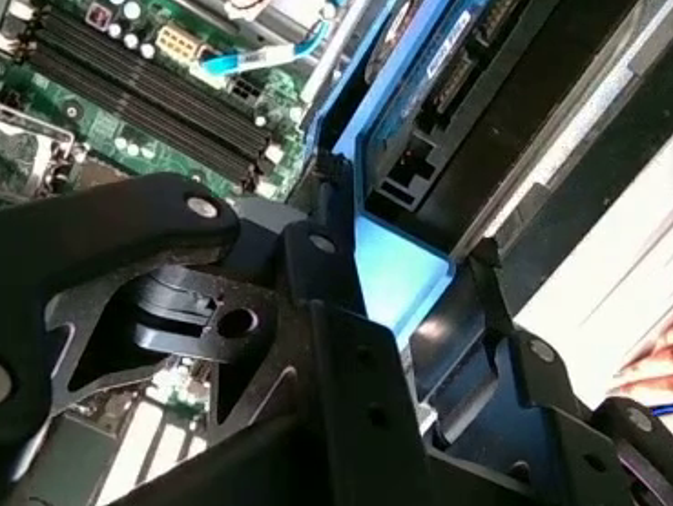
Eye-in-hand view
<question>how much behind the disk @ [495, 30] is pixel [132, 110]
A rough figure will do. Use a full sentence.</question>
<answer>Pixel [132, 110] is more remote from the camera than the disk @ [495, 30] by 252 mm.</answer>
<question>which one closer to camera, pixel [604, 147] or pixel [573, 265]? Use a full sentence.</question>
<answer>Between pixel [604, 147] and pixel [573, 265], the one closer to the camera is pixel [604, 147].</answer>
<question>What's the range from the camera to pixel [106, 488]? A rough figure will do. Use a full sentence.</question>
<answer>The distance between the lens and pixel [106, 488] is 420 mm.</answer>
